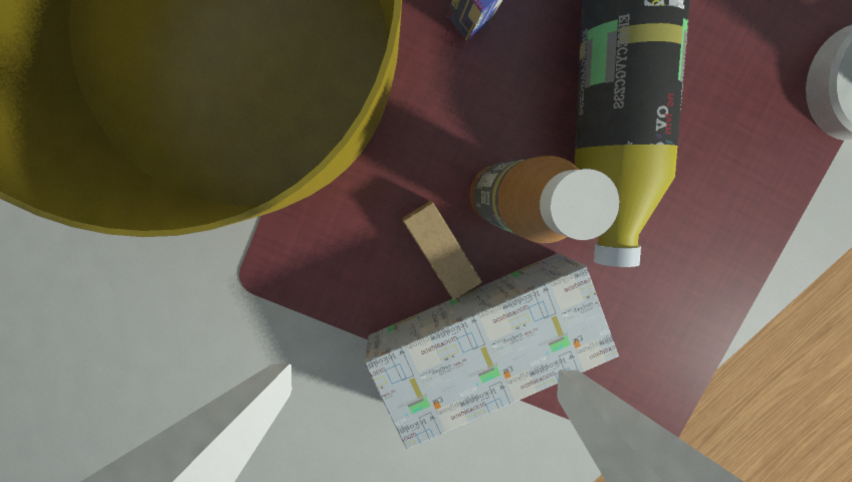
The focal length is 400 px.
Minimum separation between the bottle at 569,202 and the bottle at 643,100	1 inch
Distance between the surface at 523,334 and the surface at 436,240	4 inches
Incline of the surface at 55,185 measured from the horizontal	89°
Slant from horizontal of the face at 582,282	0°
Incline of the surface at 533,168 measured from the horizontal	70°
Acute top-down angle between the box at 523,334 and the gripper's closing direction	24°
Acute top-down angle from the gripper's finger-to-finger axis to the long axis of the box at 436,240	57°
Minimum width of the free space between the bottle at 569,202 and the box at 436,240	1 inch
